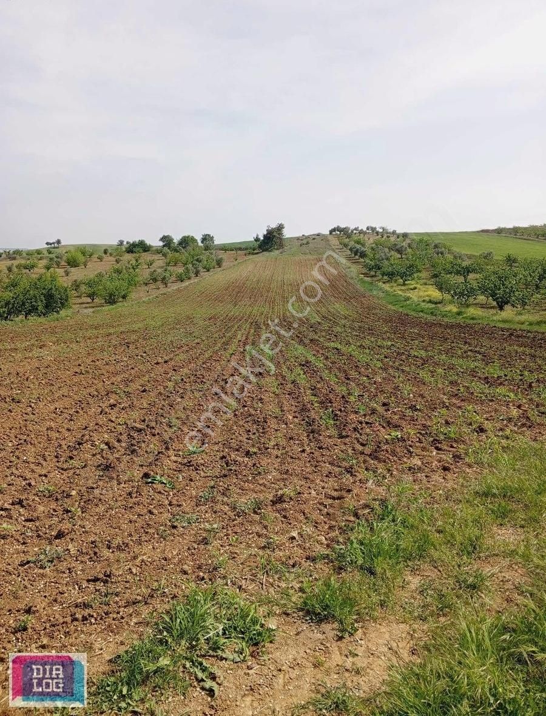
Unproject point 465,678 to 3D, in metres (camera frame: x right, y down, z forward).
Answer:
(1.40, 2.33, 2.78)

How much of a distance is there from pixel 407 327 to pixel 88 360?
17546 millimetres

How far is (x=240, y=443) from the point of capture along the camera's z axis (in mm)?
8383

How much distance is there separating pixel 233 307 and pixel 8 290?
68.5 ft

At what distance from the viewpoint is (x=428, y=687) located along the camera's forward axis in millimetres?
2838

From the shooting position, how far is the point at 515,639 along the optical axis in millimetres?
3135

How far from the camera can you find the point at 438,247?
79500mm

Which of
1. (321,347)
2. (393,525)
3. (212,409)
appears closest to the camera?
(393,525)

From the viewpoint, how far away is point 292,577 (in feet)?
14.4

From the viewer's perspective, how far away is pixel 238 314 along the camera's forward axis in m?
33.2

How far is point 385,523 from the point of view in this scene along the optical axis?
16.8ft

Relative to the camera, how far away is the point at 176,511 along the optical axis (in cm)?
581

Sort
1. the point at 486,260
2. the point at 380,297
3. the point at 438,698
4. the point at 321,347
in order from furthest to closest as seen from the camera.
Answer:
the point at 486,260
the point at 380,297
the point at 321,347
the point at 438,698

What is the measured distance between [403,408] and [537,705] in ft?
25.2

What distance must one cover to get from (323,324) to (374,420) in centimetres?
1690

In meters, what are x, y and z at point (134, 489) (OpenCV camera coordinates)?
(-2.30, 2.20, 6.38)

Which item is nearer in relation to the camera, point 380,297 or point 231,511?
point 231,511

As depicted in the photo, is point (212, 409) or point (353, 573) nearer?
point (353, 573)

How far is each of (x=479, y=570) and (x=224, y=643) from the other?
2.78 m

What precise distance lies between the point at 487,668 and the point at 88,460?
23.3 feet

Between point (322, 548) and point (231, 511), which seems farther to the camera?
point (231, 511)

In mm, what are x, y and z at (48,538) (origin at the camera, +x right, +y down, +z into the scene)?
(-3082, 2482, 5266)

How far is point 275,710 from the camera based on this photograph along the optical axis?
298 centimetres
